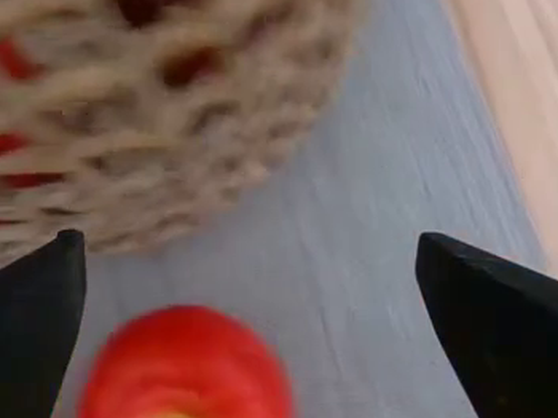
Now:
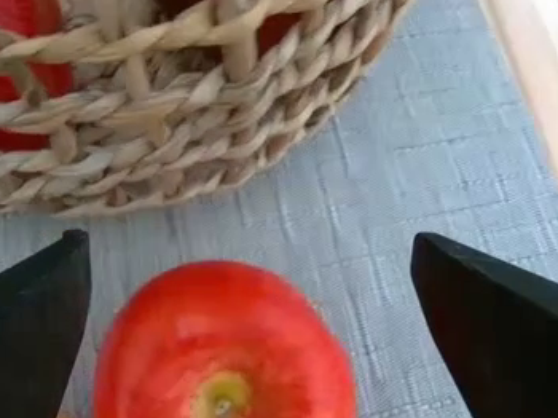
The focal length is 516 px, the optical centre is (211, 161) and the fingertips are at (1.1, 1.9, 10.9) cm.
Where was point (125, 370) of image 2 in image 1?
[98, 404]
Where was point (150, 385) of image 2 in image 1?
out of view
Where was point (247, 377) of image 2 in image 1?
out of view
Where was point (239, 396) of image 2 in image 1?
out of view
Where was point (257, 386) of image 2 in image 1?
out of view
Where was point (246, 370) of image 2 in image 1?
[195, 413]
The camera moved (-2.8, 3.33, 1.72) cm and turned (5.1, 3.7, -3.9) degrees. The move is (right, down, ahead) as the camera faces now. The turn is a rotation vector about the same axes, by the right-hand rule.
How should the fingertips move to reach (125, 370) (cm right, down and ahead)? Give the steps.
In image 1: (98, 404)
Lens distortion: small
Corrected for the turn = (98, 404) rotated by (-5.1, -3.7, 3.9) degrees = (37, 458)
Disparity in x = 37 - 125 = -88 px
Pixels from centre = 37 - 211 = -174 px
Depth = (focal length · move right - pixels from centre · move ahead) / disparity = (516 · (-2.8) - (-174) · 1.72) / (-88) = (-1444.8 - (-299.28)) / (-88) = -1145.52 / (-88) = 13.0 cm
Right of the camera = (x - centre x) · depth / focal length = (125 - 211) · 13.0 / 516 = -2.2 cm
Down from the camera = (y - centre y) · depth / focal length = (370 - 161) · 13.0 / 516 = 5.3 cm
Offset = (right, down, depth) - fingertips = (-2.2, 5.3, 13.0) - (1.1, 1.9, 10.9) = (-3.3, 3.4, 2.1) cm
Would closing now pinch that exact spot? no
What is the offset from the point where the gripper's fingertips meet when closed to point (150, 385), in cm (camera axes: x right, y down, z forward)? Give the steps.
In image 1: out of view, so can't triangulate
Estimated depth ≈ 12.6 cm
Right of the camera = (x - centre x) · depth / focal length = (150 - 211) · 12.6 / 516 = -1.5 cm
Down from the camera = (y - centre y) · depth / focal length = (385 - 161) · 12.6 / 516 = 5.5 cm
Offset = (right, down, depth) - fingertips = (-1.5, 5.5, 12.6) - (1.1, 1.9, 10.9) = (-2.6, 3.6, 1.7) cm
Would closing now pinch that exact spot? no
